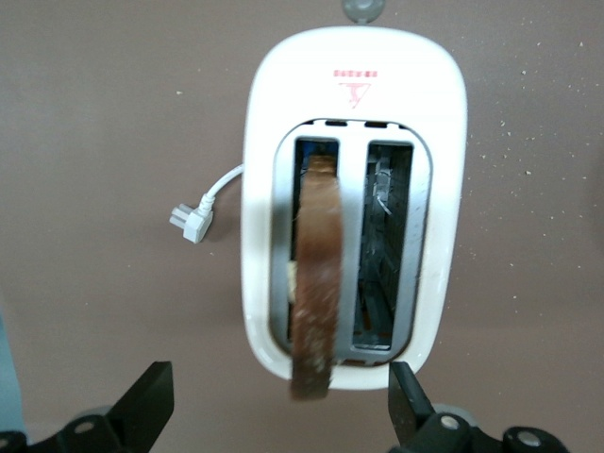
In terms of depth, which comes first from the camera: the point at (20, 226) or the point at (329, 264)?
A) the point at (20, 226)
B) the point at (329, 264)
B
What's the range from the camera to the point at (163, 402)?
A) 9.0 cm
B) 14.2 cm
B
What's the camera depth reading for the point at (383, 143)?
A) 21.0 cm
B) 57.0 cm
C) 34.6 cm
A
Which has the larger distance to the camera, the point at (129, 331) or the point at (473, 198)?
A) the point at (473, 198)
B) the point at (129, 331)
B
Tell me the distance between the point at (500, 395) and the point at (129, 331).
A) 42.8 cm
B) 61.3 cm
A
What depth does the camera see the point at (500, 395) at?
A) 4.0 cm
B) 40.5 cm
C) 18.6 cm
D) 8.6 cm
B
